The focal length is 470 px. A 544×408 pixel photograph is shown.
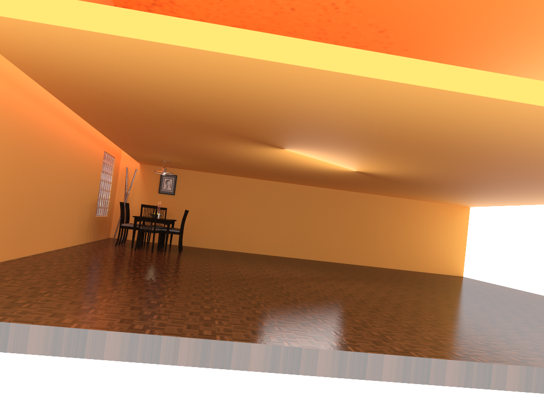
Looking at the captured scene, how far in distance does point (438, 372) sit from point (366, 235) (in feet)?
27.4

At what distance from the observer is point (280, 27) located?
8.33 m

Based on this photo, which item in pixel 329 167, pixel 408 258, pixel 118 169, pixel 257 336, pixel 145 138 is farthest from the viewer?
pixel 408 258

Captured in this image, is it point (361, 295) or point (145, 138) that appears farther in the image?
point (145, 138)

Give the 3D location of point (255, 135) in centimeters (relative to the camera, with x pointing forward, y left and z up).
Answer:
(544, 19, 79)

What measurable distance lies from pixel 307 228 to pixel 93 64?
8.10 m

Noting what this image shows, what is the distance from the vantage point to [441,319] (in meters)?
4.56

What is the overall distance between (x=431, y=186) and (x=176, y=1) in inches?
212

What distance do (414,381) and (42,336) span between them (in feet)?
7.35

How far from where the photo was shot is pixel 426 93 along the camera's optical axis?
3.15 m

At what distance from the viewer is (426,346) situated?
3316 mm

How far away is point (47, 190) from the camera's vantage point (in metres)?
6.01

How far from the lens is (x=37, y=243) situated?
19.4 ft

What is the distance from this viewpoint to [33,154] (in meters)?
5.41

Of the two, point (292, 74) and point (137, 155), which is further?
point (137, 155)

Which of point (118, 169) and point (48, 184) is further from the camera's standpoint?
point (118, 169)

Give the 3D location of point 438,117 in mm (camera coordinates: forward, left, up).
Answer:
(3729, -1314, 683)

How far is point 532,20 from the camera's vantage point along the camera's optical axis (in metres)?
7.04

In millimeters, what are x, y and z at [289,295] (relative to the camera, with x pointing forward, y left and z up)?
(4982, -183, -964)

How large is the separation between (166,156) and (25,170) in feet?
11.3

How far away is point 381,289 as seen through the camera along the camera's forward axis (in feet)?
21.4

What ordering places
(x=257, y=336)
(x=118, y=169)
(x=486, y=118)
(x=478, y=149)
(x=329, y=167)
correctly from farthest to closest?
(x=118, y=169)
(x=329, y=167)
(x=478, y=149)
(x=486, y=118)
(x=257, y=336)

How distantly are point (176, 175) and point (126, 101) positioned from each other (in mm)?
6257
